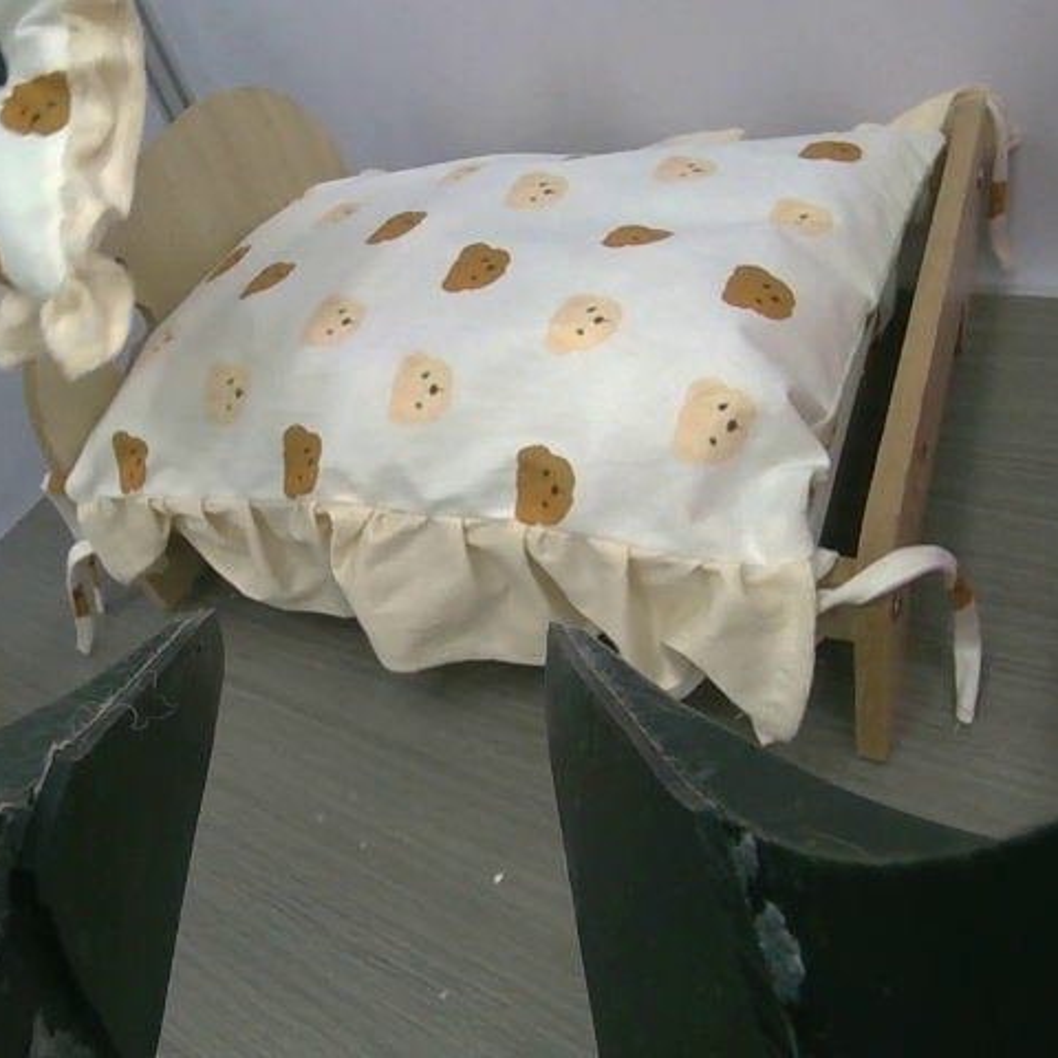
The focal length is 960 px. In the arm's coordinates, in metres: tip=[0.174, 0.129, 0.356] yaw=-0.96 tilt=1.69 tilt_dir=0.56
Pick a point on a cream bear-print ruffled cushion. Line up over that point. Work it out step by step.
Cream bear-print ruffled cushion: at (472, 408)
Where the gripper would land: below the image
Gap right in the image: about -0.018 m
Gap up in the image: about 0.275 m
Image right, in the arm's axes = (cos(yaw), sin(yaw)) = (cos(-0.96), sin(-0.96)) = (0.574, -0.819)
Image up, in the arm's axes = (-sin(yaw), cos(yaw)) = (0.819, 0.574)
Move = gap right * image right + gap up * image up = -0.018 * (0.574, -0.819) + 0.275 * (0.819, 0.574) = (0.215, 0.173) m
Target = tip + move = (0.174, 0.129) + (0.215, 0.173) = (0.389, 0.302) m
Length of the move = sqrt(0.215^2 + 0.173^2) = 0.276 m
Lined up to begin with (within 0.02 m)? 0.276 >= 0.02, so no
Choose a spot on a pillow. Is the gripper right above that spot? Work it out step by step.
Pillow: at (45, 133)
Where the gripper would land: below the image
Gap right in the image: about -0.146 m
Gap up in the image: about 0.301 m
Image right, in the arm's axes = (cos(yaw), sin(yaw)) = (cos(-0.96), sin(-0.96)) = (0.574, -0.819)
Image up, in the arm's axes = (-sin(yaw), cos(yaw)) = (0.819, 0.574)
Move = gap right * image right + gap up * image up = -0.146 * (0.574, -0.819) + 0.301 * (0.819, 0.574) = (0.163, 0.292) m
Target = tip + move = (0.174, 0.129) + (0.163, 0.292) = (0.337, 0.421) m
Length of the move = sqrt(0.163^2 + 0.292^2) = 0.334 m
Lined up (within 0.02 m)? 0.334 >= 0.02, so no
